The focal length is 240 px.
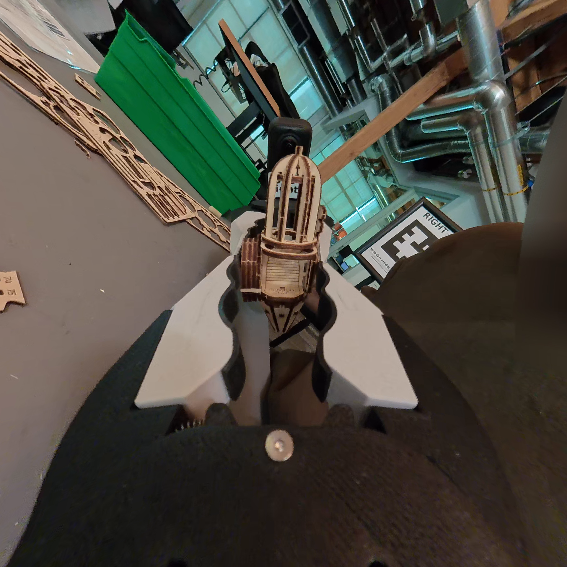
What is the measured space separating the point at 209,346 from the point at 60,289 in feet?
0.408

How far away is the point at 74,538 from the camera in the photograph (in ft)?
0.127

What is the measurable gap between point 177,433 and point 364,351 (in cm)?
5.6

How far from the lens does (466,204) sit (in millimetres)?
2804

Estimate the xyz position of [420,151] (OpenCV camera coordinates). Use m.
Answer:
(1.894, -1.829, 3.299)

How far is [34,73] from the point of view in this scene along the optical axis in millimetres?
238

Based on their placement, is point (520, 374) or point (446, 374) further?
point (446, 374)

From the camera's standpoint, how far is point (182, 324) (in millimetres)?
86

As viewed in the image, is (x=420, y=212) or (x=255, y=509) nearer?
(x=255, y=509)

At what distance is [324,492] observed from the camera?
0.044 m

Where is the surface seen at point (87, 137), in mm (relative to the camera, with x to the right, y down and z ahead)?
(-199, -149, 243)

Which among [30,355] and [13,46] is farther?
[13,46]

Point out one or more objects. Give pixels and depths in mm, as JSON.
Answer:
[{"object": "green bin", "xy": [172, 122], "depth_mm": 387}]

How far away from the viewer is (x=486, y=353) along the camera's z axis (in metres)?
0.202

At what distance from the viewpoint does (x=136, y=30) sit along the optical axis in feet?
1.184

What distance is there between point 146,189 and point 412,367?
31.4 cm

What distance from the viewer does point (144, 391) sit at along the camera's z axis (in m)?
0.064

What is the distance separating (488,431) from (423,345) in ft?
0.274
